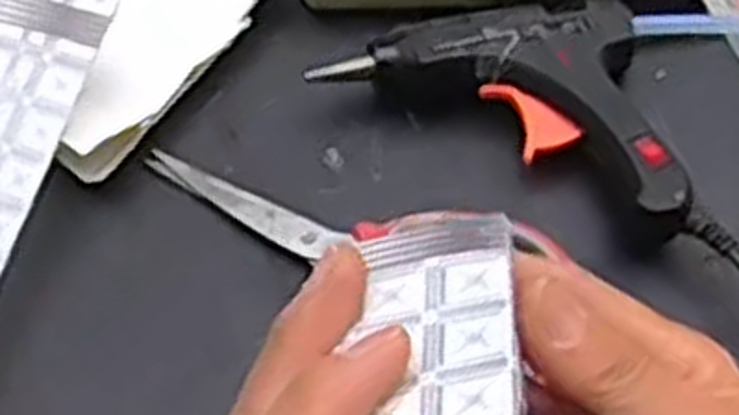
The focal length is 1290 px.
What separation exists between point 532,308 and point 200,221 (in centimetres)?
19.1

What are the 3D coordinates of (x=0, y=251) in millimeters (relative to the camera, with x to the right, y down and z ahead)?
(-125, 15, 442)

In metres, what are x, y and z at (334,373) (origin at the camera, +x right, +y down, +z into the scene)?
(-0.007, 0.034, 0.260)

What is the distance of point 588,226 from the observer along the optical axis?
1.535 ft

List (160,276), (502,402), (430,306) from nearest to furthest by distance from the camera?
(502,402), (430,306), (160,276)

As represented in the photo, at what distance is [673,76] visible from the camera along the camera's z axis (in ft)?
1.629

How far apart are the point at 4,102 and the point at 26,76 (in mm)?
13

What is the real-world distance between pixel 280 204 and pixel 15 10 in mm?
119

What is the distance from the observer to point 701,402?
0.312 m

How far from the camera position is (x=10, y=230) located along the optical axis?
1.460ft

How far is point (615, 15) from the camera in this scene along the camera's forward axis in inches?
19.38

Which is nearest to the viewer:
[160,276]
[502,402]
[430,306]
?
[502,402]

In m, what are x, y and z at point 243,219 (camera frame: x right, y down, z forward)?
(-0.045, 0.004, 0.468)

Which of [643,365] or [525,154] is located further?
[525,154]

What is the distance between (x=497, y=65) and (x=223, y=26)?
106mm

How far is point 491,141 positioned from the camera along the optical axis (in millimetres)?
480

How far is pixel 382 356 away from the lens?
26.4 cm

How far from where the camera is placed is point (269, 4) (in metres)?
0.523

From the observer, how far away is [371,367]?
263mm

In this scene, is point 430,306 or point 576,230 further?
point 576,230

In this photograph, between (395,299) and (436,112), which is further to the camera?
(436,112)

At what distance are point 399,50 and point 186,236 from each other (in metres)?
0.104

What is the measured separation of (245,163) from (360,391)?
0.235 metres
